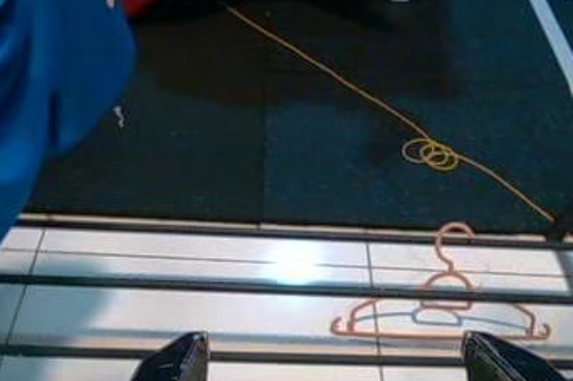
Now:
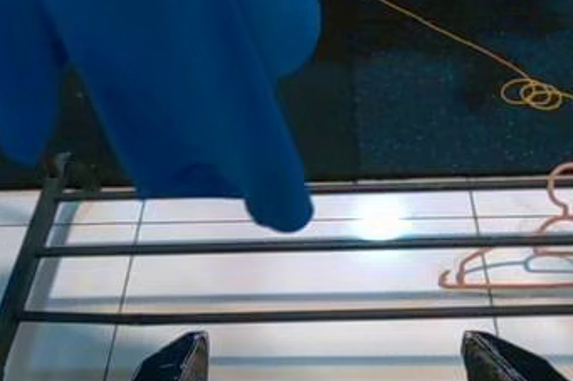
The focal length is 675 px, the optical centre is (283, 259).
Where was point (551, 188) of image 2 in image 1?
[439, 245]
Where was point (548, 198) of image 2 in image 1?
[436, 254]
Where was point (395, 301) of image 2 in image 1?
[287, 345]
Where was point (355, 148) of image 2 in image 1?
[260, 192]
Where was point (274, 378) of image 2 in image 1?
out of view
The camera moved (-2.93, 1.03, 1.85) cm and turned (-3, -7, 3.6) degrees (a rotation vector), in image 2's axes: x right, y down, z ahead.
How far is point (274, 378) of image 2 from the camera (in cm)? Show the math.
Same point in image 1: out of view, so can't triangulate
Depth by eye ≈ 93.3 cm
